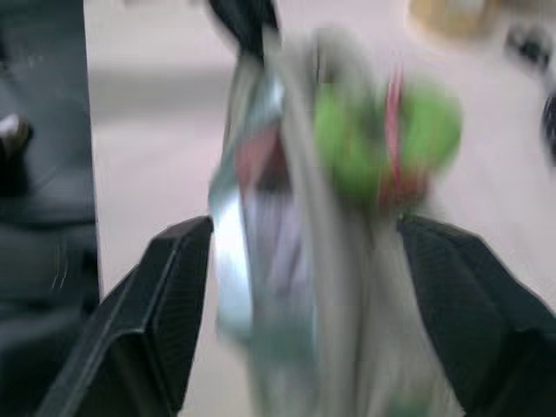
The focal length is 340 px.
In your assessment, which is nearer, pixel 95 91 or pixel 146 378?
pixel 146 378

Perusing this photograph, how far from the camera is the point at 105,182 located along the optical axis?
12.10 inches

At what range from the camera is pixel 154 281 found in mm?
67

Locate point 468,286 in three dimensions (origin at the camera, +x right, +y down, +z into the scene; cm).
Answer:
(3.9, 1.6, 6.7)

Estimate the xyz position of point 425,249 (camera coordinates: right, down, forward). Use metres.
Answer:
(0.039, 0.011, 0.087)

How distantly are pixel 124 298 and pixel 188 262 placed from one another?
0.054 feet

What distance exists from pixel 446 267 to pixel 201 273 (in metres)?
0.058

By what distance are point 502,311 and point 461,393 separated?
0.022 m

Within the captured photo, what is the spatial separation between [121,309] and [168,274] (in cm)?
1.1

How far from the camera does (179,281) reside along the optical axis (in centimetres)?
7.1

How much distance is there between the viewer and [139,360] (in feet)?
0.198

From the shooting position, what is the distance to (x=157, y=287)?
65 mm

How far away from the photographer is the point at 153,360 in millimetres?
61

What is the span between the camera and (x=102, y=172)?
0.313 metres

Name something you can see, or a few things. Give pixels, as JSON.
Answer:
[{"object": "keychain", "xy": [381, 138]}]

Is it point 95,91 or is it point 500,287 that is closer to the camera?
point 500,287

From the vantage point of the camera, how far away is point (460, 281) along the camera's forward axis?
0.230ft
